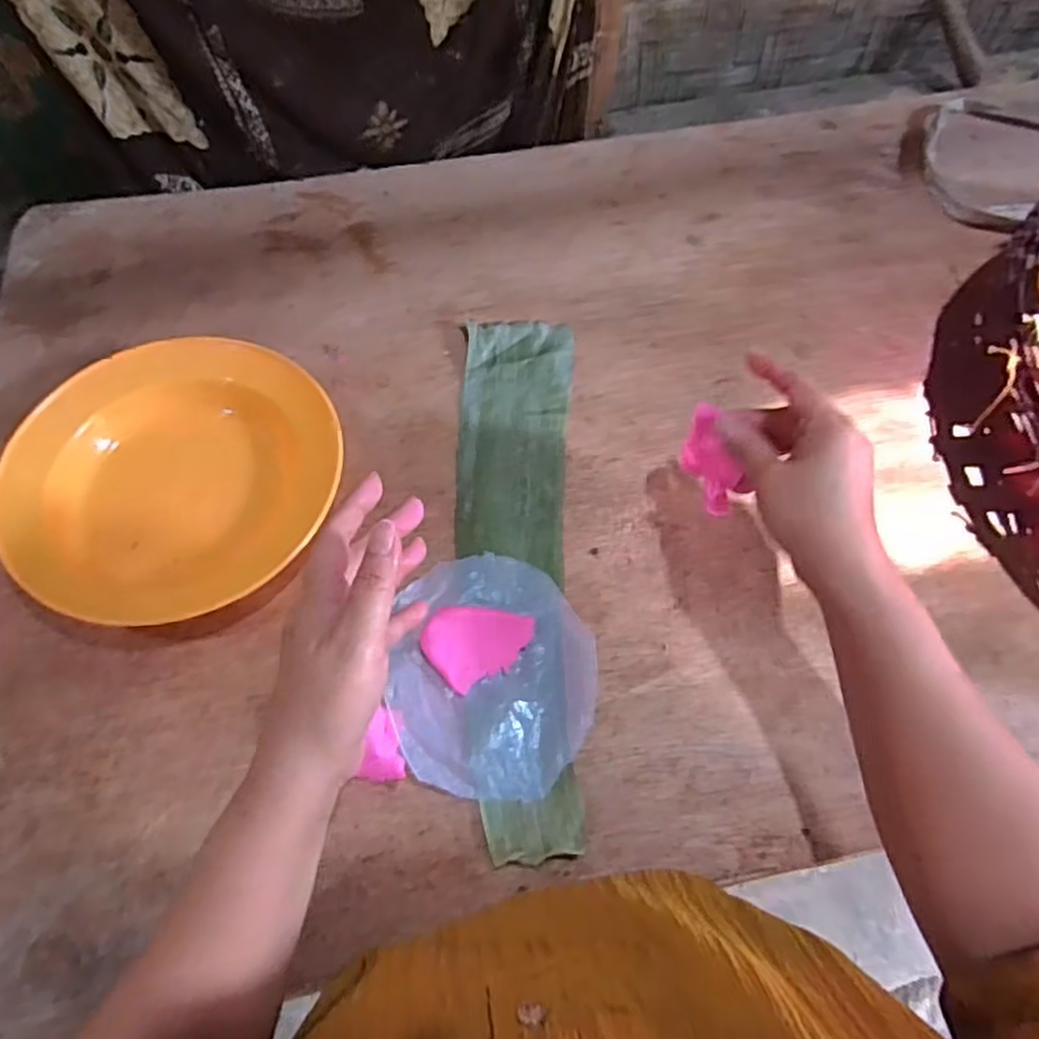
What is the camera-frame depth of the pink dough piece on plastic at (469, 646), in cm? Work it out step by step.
Opposite edges: (418, 638), (533, 638)
Physical size parallel to the image plane ≈ 7.3 cm
Size in the image = 533 − 418 = 115 px
Focal length ≈ 730 px
Depth = focal length × physical size / size in the image = 730 × 7.3 / 115 = 46.3 cm
